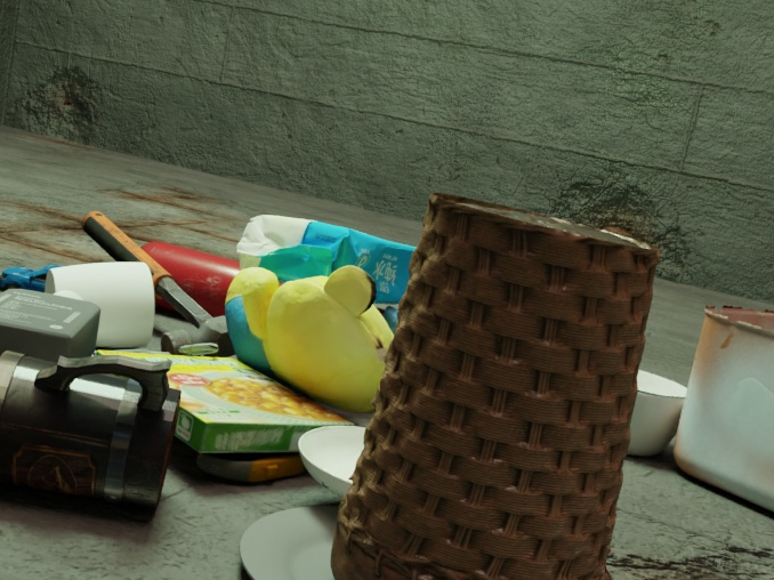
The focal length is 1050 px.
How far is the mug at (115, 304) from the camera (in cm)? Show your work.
Endpoints: (45, 289), (154, 290)
Real size ≈ 10.4 cm
Size in pixels = √((154 - 45)² + (290 - 289)²) = 109 px
Depth = focal length · real size / size in pixels = 1050 · 10.4 / 109 = 100.2 cm
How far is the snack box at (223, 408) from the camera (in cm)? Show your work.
Endpoints: (98, 351), (349, 424)
Real size ≈ 19.6 cm
Size in pixels = √((349 - 98)² + (424 - 351)²) = 261 px
Depth = focal length · real size / size in pixels = 1050 · 19.6 / 261 = 78.9 cm
